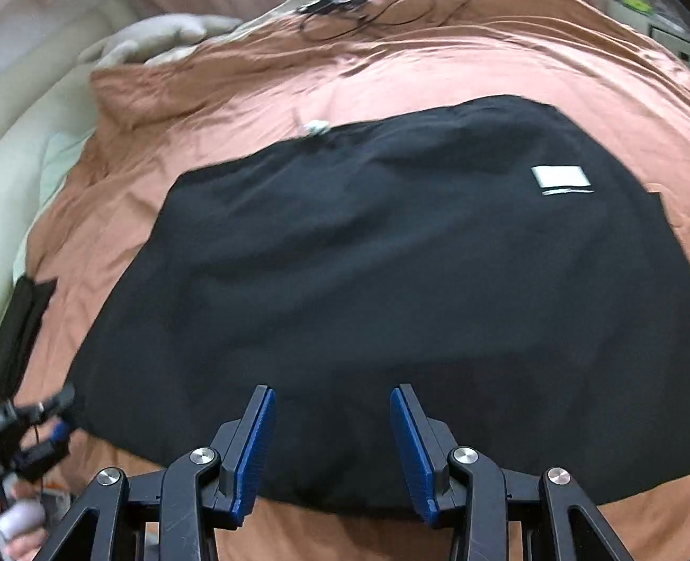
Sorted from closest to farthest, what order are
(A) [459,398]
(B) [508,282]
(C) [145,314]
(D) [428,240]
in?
(A) [459,398] → (B) [508,282] → (D) [428,240] → (C) [145,314]

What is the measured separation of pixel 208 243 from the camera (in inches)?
11.82

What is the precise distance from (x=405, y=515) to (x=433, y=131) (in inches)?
11.27

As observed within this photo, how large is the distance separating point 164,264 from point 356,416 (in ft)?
0.864

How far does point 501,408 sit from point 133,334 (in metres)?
0.324

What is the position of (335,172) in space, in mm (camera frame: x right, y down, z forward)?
(-8, -99, 289)

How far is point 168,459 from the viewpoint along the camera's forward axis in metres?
0.184

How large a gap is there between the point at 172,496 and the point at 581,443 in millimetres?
178

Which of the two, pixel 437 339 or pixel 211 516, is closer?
pixel 211 516

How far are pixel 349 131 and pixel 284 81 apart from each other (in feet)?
1.199

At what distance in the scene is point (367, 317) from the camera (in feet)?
0.667

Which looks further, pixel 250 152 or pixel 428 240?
pixel 250 152

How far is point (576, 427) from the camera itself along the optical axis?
126mm

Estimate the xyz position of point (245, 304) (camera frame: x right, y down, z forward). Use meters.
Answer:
(-0.077, 0.018, 0.244)

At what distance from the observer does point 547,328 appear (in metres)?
0.162

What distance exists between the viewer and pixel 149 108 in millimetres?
679

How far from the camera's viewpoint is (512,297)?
0.179 metres

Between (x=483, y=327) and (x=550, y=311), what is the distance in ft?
0.148

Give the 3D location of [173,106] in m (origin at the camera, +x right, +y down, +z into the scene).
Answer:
(-0.424, -0.454, 0.661)

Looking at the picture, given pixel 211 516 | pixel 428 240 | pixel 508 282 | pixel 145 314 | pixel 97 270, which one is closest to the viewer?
pixel 211 516

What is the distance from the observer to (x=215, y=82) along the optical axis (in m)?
0.635

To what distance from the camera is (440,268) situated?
0.676ft

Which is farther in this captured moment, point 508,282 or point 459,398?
point 508,282
